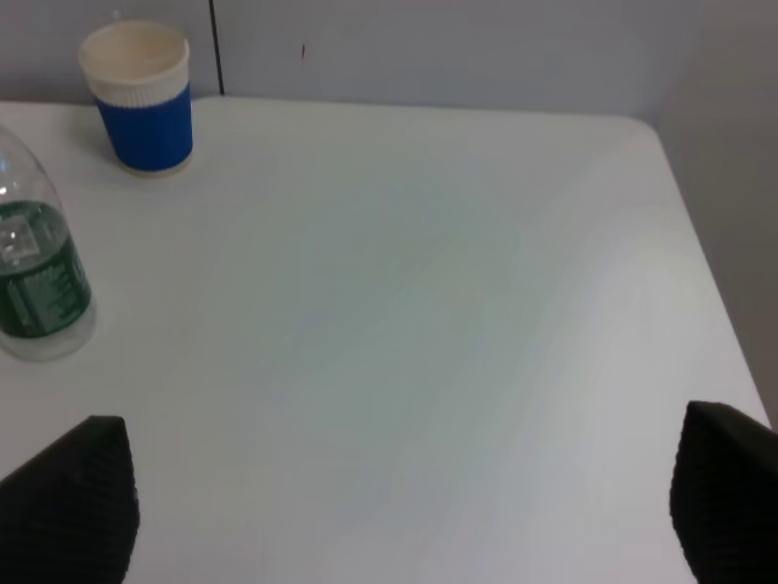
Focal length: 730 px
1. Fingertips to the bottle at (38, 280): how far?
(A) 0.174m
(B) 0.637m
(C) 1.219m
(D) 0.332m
D
